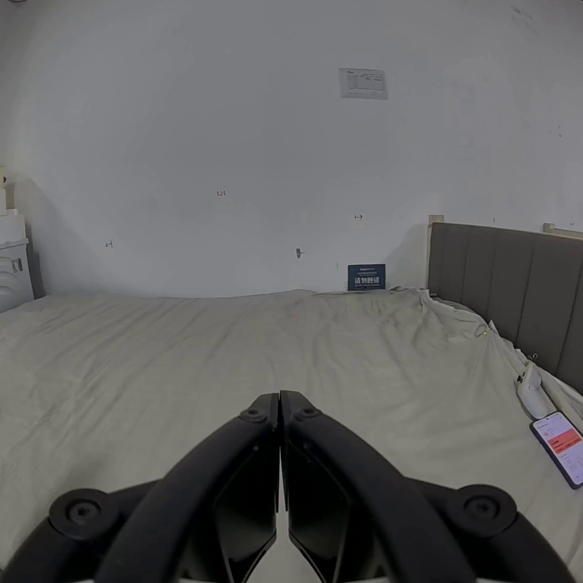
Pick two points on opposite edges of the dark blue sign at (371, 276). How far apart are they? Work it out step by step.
True size ≈ 17.4 cm
Opposite edges: (348, 278), (385, 276)
Apparent size = √((385 - 348)² + (278 - 276)²) = 37 px
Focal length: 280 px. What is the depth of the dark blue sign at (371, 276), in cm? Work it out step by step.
Depth = focal length × true size / apparent size = 280 × 17.4 / 37 = 131.7 cm
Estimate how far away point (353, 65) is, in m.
1.057
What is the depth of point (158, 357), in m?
0.655
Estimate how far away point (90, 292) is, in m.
1.307
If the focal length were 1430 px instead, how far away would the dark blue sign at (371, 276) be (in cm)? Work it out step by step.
Depth = focal length × true size / apparent size = 1430 × 17.4 / 37 = 672.5 cm
